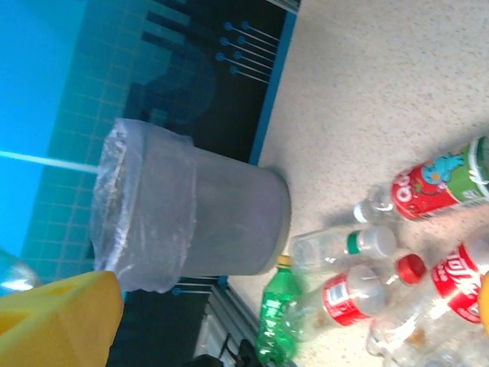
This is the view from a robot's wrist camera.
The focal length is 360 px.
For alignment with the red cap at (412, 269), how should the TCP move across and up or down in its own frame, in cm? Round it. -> right 12 cm, down 20 cm
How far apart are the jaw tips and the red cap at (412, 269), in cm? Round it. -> 32 cm
